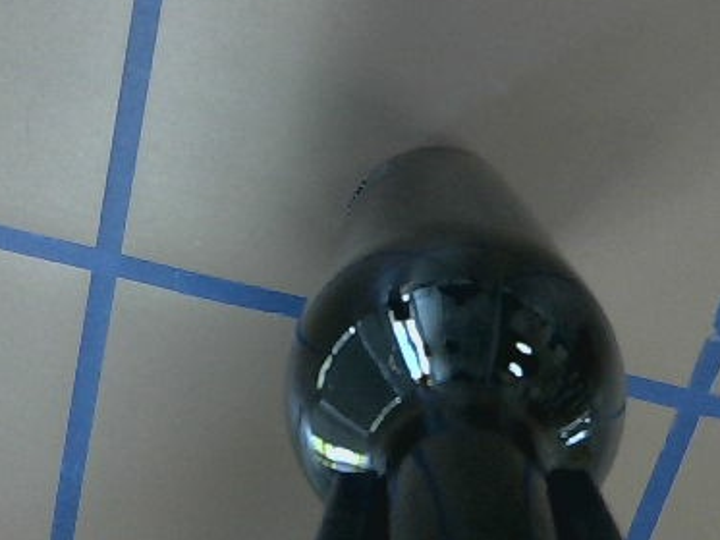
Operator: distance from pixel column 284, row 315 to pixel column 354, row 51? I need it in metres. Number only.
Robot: 0.109
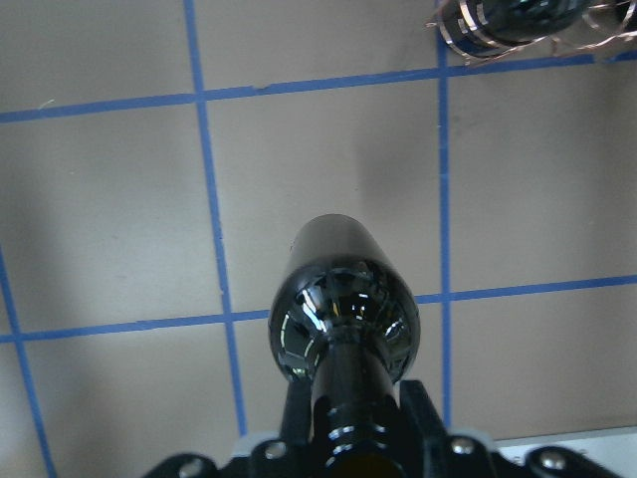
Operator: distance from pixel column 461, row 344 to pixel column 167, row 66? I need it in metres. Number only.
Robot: 0.437
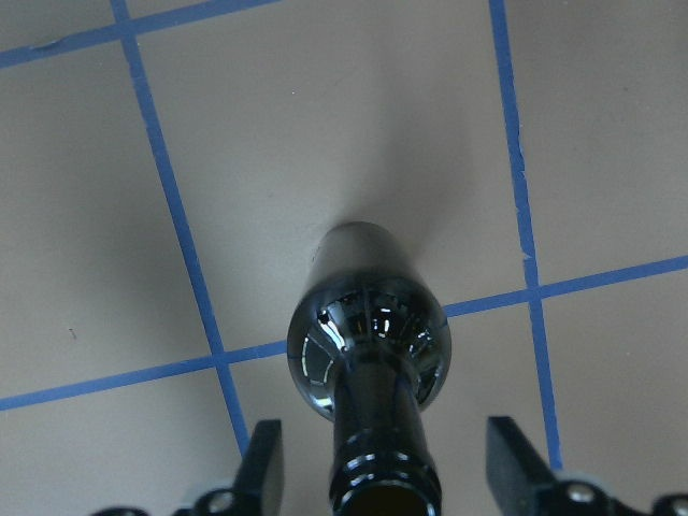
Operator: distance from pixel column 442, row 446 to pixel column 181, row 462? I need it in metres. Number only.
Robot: 0.210
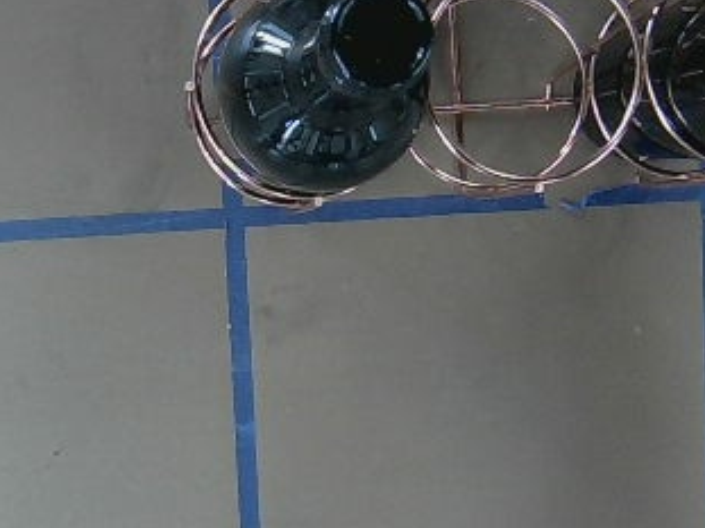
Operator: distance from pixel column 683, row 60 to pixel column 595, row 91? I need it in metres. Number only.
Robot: 0.080
